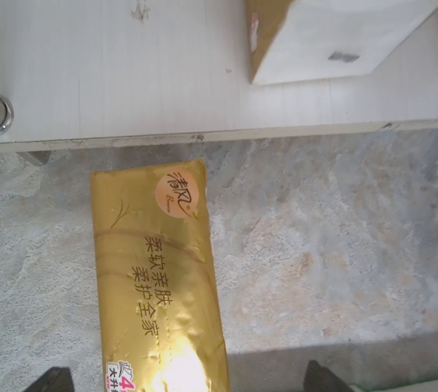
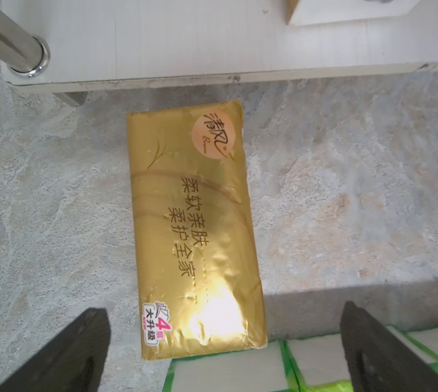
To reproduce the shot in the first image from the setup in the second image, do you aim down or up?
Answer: Up.
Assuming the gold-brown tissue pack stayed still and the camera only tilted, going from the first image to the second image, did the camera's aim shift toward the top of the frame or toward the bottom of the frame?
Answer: Toward the bottom of the frame.
